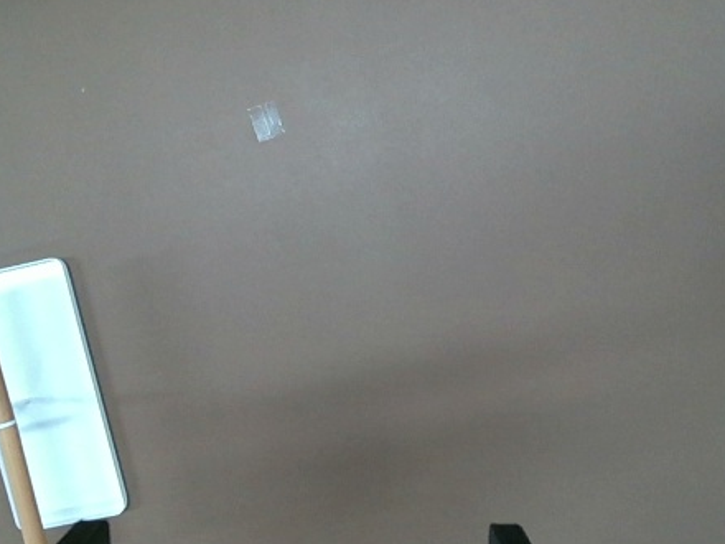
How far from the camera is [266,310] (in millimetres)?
558

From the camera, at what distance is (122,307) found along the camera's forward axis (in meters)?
0.558

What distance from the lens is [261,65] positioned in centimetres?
54.2

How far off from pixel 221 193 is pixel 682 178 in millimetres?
392

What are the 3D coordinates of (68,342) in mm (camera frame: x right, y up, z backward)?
(-261, -62, -555)

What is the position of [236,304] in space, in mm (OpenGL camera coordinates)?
(-111, -28, -557)

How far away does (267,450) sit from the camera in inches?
22.33

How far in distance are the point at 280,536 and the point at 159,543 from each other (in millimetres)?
114

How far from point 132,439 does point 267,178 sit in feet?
0.869

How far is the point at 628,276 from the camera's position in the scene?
55.2 centimetres

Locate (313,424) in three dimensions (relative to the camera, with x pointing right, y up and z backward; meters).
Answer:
(-0.044, -0.136, -0.565)

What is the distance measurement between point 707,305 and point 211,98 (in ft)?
1.510

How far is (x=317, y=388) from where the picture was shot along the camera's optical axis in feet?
1.845

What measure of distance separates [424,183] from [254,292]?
0.570 feet

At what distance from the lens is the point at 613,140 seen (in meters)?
0.544

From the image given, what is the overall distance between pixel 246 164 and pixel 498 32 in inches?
9.36

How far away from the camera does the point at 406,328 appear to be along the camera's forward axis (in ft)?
1.830

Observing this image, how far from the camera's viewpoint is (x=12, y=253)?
21.89 inches
